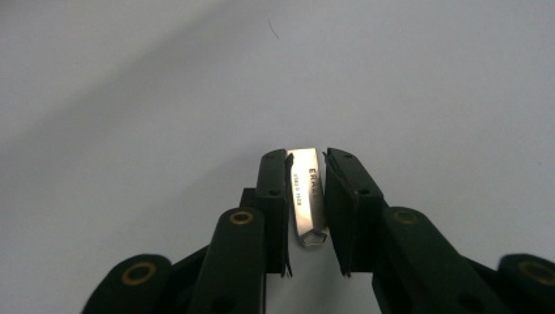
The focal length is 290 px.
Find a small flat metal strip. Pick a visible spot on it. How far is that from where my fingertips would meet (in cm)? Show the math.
Where the fingertips would meet: at (301, 176), depth ≈ 11.4 cm
Small flat metal strip: at (305, 190), depth ≈ 9.3 cm
Ahead = object depth - fingertip depth = 9.3 - 11.4 = -2.1 cm
Right of the fingertips ≈ 0.0 cm
Down from the fingertips ≈ 0.3 cm
Total distance = √(ahead² + right² + down²) = √((-2.1)² + 0.0² + 0.3²) = 2.1 cm
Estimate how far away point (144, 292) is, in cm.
5.2
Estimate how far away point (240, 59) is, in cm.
13.2
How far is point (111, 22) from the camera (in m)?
0.135
